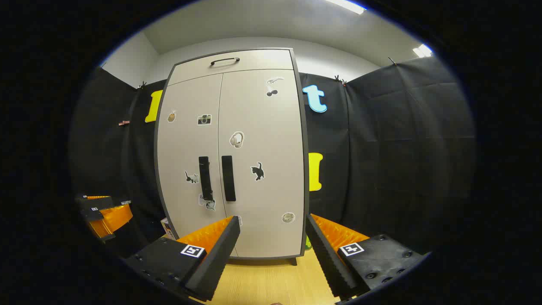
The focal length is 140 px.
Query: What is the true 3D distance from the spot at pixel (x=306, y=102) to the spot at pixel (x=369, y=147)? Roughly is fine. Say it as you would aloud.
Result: Six hundred twenty-eight millimetres
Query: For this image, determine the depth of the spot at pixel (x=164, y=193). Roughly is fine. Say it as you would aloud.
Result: Three hundred ninety-two millimetres
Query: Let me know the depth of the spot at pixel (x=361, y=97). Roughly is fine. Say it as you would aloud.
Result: Eight hundred seventy millimetres
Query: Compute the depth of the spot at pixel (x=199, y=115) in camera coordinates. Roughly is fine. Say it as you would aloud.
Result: Three hundred ninety-one millimetres
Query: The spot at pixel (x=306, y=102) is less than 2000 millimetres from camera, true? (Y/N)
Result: Y
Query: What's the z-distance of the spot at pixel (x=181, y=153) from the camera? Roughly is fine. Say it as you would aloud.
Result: Three hundred ninety-three millimetres
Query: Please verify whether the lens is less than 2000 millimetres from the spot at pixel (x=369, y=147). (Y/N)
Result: Y
